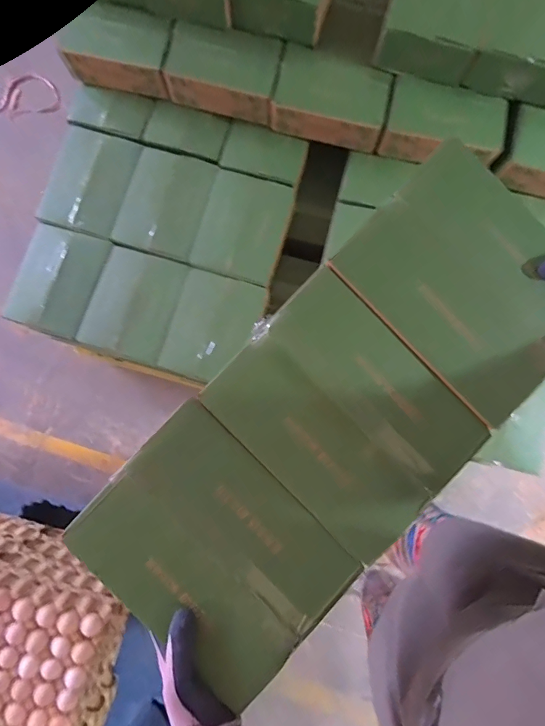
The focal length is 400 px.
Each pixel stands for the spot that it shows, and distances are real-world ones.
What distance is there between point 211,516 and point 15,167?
1.732m

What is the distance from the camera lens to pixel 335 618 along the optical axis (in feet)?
4.025

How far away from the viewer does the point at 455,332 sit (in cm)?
40.9

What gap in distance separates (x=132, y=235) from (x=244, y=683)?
90.4 centimetres

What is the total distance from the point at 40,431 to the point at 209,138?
1051 mm

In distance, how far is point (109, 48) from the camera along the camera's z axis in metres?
0.960

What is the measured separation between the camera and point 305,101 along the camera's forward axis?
90.8 centimetres

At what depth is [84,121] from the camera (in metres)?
1.015

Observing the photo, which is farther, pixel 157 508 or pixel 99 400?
pixel 99 400

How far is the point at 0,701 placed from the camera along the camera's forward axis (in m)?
0.814

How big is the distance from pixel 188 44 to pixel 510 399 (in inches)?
41.58

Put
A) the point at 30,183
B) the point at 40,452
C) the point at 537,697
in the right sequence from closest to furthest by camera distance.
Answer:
the point at 537,697
the point at 40,452
the point at 30,183

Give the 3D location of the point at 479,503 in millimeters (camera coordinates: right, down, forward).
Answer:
(666, 452, 1273)

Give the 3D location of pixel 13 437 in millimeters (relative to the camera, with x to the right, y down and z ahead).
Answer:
(-857, 246, 1314)

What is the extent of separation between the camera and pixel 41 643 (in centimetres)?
82.8

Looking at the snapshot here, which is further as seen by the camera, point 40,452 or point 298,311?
point 40,452

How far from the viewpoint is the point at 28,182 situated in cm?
151.7

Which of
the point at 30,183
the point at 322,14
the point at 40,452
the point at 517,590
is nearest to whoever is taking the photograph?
the point at 517,590

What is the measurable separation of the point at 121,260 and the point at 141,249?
0.057 m

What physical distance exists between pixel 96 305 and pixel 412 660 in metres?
0.917

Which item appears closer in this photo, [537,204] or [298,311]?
[298,311]

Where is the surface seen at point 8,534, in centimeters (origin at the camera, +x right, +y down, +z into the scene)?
(-68.4, 44.5, 102.8)

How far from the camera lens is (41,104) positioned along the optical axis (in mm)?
1586
